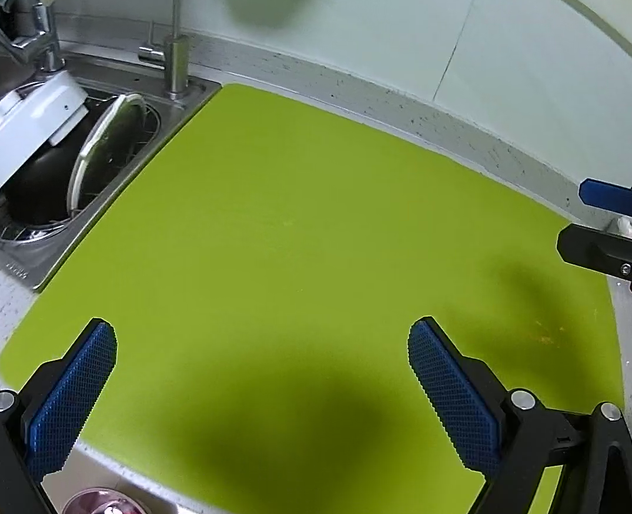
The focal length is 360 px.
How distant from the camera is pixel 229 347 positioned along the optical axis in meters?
0.279

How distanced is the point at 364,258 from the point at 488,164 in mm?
317

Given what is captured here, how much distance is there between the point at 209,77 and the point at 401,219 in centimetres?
36.8

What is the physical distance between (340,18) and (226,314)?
0.418 meters

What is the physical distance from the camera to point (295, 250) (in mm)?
351

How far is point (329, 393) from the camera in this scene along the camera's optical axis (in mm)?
279

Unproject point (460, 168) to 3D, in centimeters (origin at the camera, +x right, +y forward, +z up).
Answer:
(22.5, 51.1, 12.9)

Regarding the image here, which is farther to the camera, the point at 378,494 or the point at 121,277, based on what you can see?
the point at 121,277

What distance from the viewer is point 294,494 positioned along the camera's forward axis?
226 millimetres

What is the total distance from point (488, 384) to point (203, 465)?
0.221 meters

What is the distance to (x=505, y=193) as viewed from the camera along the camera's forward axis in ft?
1.670

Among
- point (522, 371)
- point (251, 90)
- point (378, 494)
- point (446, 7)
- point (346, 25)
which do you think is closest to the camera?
point (378, 494)

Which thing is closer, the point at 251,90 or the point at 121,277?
the point at 121,277

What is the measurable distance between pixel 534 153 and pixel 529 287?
0.233m

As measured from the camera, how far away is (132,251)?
30.2cm

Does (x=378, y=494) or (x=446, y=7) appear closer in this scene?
(x=378, y=494)

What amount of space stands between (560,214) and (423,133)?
302mm

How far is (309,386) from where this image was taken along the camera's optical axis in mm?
279

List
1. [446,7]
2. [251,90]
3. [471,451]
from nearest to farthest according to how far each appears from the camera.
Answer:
[471,451] < [446,7] < [251,90]

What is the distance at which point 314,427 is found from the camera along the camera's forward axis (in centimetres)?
26.1

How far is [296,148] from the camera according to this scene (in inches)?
17.34

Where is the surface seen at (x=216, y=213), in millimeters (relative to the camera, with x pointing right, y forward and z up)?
(-100, 352, 43)

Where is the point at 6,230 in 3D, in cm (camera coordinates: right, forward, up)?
(-32.6, 27.8, 2.0)
